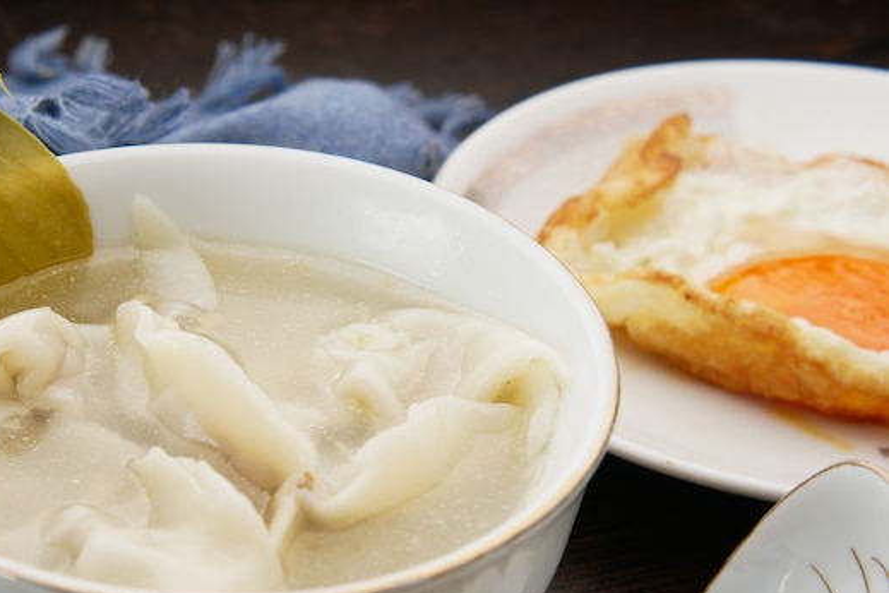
**Question:** Looking at the dumpling located at (432, 401), how wide is it in inches?
**Answer:** 1.0 inches.

